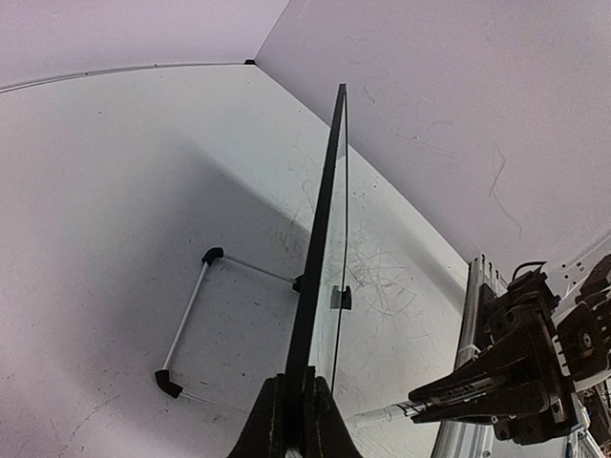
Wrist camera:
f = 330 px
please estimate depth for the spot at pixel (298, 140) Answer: Roughly 60 cm.
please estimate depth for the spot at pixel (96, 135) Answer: Roughly 34 cm.
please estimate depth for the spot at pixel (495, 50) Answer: Roughly 51 cm.
